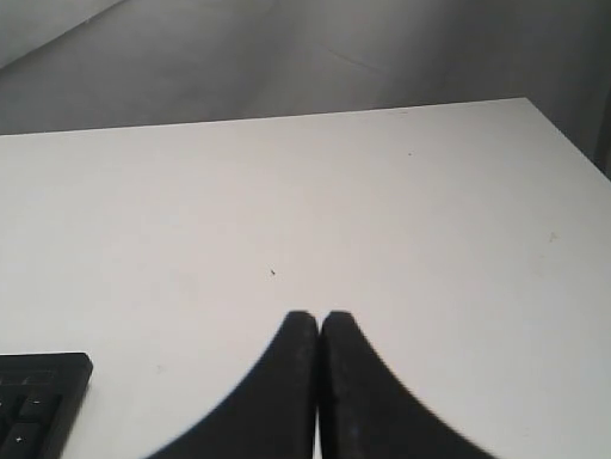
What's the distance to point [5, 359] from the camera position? 14.2in.
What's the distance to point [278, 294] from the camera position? 16.5in.
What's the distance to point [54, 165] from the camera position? 23.9in.
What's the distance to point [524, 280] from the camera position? 16.6in.
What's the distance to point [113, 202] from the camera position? 21.2in.
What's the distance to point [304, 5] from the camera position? 35.1in.
